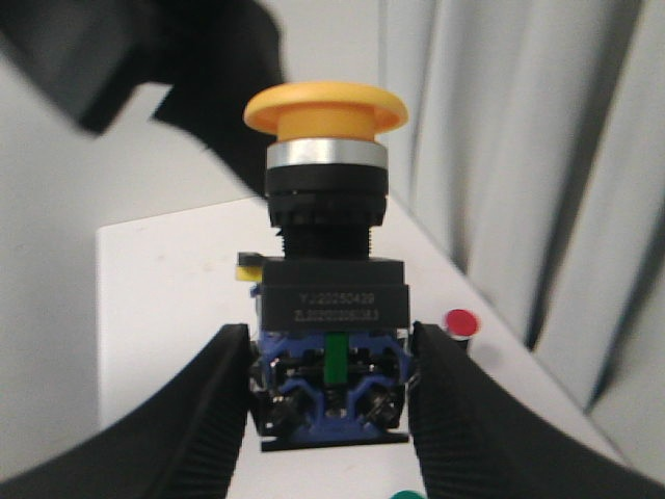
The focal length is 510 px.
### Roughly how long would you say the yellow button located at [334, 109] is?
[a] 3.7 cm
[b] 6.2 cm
a

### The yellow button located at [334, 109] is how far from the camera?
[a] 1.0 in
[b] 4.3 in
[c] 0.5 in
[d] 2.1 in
b

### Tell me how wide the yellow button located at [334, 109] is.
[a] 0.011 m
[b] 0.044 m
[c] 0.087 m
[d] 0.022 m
a

